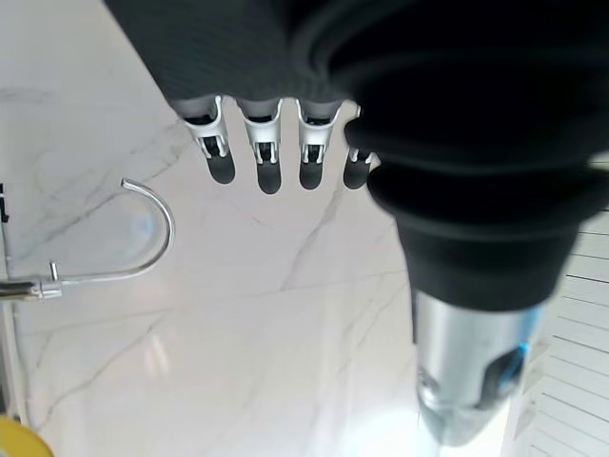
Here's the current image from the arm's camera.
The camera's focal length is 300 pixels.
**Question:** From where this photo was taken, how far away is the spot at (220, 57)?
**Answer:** 7.9 cm

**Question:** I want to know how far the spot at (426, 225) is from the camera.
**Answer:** 6.7 cm

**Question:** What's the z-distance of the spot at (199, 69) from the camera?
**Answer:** 8.4 cm

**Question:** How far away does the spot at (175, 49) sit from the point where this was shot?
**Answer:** 7.8 cm

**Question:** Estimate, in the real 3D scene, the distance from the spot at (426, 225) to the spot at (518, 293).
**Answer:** 2.8 cm

